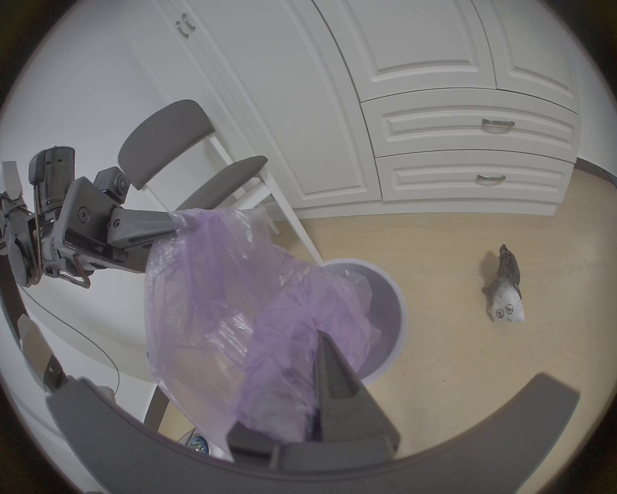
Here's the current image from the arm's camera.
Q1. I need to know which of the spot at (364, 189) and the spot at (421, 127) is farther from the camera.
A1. the spot at (364, 189)

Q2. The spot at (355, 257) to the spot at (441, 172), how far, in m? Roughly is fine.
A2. 0.42 meters

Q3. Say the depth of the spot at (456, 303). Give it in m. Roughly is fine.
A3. 0.35 meters

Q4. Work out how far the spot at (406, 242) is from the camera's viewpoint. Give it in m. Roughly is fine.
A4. 0.55 meters

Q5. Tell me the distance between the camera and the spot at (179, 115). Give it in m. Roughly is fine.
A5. 0.42 meters

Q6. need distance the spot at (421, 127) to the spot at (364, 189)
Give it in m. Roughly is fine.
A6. 0.30 meters

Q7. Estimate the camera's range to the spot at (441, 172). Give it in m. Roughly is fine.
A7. 0.43 meters

